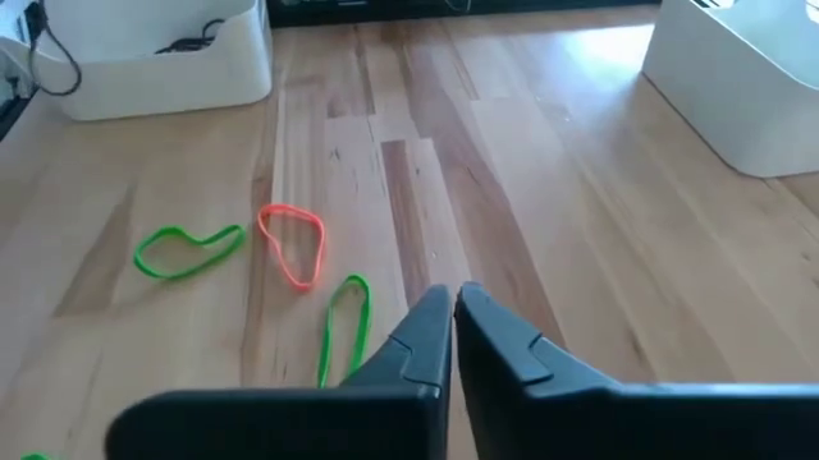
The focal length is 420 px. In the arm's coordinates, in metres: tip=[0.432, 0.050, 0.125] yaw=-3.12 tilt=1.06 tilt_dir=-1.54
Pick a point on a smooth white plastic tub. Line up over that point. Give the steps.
Smooth white plastic tub: at (732, 58)
Where the gripper would land: (439, 435)
Offset right in the image: about 0.227 m
Offset up in the image: about 0.247 m
Image right, in the arm's axes = (cos(yaw), sin(yaw)) = (cos(-3.12), sin(-3.12)) = (-1.000, -0.022)
Image up, in the arm's axes = (-sin(yaw), cos(yaw)) = (0.022, -1.000)
Move = offset right * image right + offset up * image up = 0.227 * (-1.000, -0.022) + 0.247 * (0.022, -1.000) = (-0.222, -0.252) m
Target = tip + move = (0.432, 0.050) + (-0.222, -0.252) = (0.210, -0.202) m
Length of the move = sqrt((-0.222)^2 + (-0.252)^2) = 0.336 m
Lined up to begin with (within 0.02 m)? 0.336 >= 0.02, so no
